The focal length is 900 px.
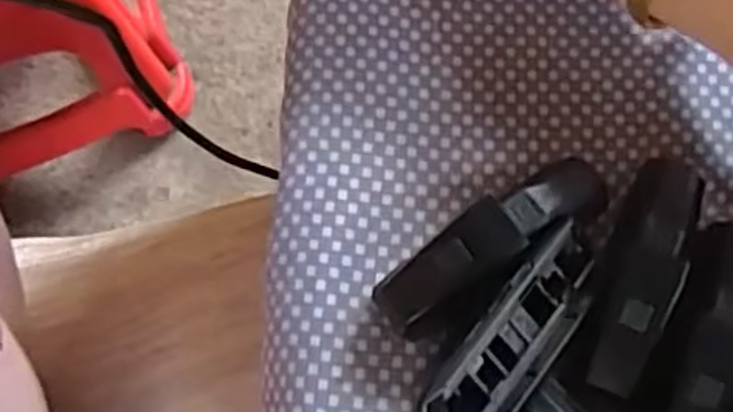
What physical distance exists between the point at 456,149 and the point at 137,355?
0.166 metres

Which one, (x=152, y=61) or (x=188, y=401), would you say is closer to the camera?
(x=188, y=401)

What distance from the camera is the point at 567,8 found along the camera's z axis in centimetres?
28.7

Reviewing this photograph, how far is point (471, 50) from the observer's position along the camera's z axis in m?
0.285

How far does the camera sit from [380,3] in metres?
0.291

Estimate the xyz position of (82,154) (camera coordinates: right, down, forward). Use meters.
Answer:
(-0.345, -0.065, 1.136)

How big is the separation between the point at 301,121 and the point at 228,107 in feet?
2.976

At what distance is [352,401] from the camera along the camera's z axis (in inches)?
9.98

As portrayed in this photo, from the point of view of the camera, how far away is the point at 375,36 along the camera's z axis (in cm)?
28.8

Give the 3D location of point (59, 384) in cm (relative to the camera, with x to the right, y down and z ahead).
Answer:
(-12.3, 7.2, 38.0)

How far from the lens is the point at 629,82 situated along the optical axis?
0.278m

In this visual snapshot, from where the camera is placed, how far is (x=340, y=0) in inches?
11.51

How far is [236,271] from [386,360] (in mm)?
107

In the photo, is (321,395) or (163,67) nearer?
(321,395)

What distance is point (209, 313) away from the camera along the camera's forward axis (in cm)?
34.6

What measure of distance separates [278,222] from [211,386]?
0.329 ft

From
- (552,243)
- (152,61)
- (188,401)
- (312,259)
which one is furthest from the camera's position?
(152,61)

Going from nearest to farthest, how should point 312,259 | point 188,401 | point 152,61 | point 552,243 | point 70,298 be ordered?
point 552,243
point 312,259
point 188,401
point 70,298
point 152,61

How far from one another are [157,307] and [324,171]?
4.97 inches

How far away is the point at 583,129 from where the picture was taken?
27.5 centimetres

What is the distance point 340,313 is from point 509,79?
90 millimetres

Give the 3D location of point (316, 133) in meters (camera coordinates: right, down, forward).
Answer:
(-0.015, -0.022, 0.280)

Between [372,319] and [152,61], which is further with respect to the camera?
[152,61]
